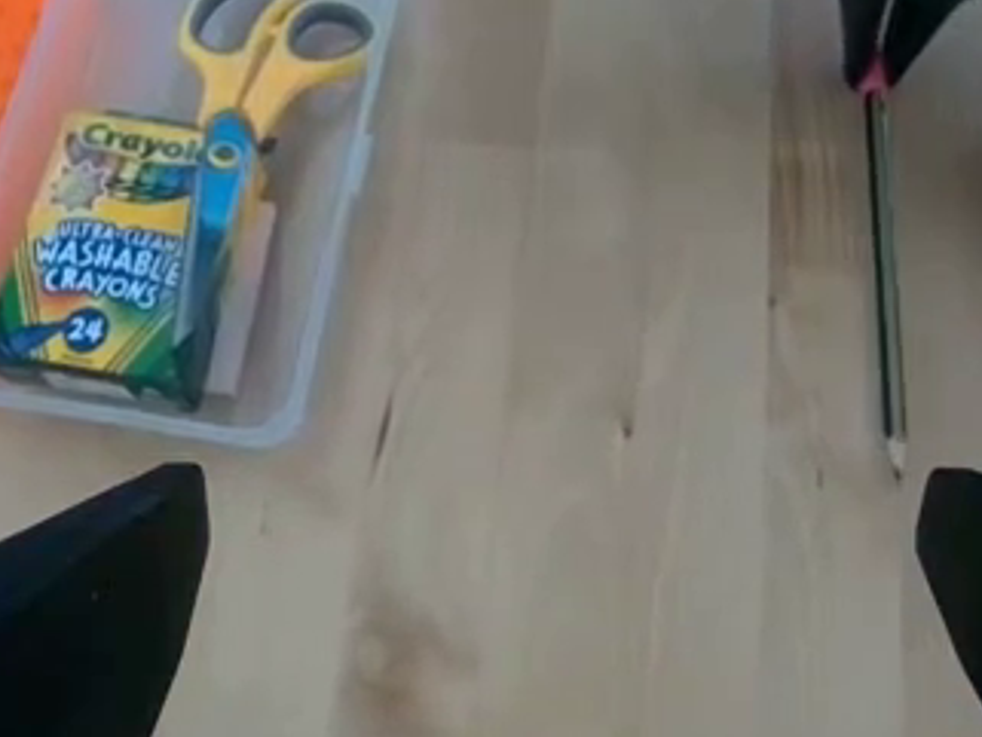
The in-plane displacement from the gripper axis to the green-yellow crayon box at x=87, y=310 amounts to 5.5 inches to the left and 1.7 inches down.
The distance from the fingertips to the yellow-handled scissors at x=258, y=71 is 12.2 inches.
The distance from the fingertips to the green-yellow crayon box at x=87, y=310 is 10.5 inches.
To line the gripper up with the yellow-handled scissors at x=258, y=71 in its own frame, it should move 3.6 inches to the left and 1.1 inches up.
